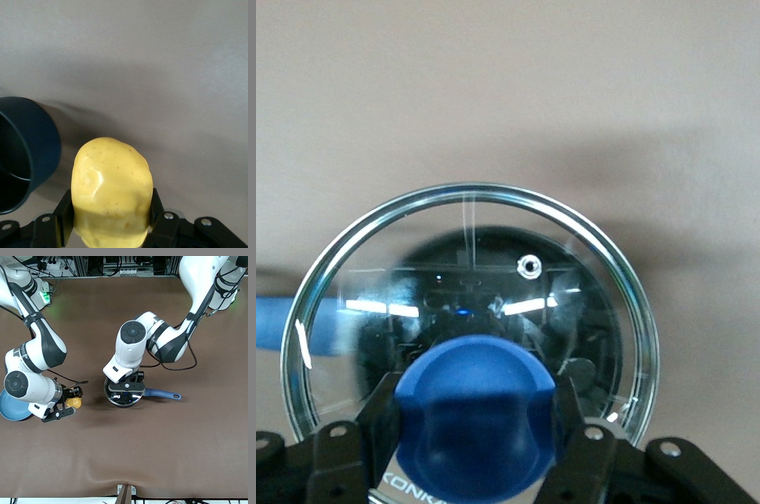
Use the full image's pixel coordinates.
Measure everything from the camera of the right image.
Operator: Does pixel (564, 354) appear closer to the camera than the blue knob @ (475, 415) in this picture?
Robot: No.
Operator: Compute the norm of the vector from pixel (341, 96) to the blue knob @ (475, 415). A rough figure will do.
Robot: 27 cm or so.
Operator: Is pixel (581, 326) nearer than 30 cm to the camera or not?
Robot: Yes.
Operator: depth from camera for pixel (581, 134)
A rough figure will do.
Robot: Its depth is about 33 cm.
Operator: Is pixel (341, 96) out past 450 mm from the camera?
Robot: No.
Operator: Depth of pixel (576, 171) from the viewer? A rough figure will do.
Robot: I'd estimate 33 cm.
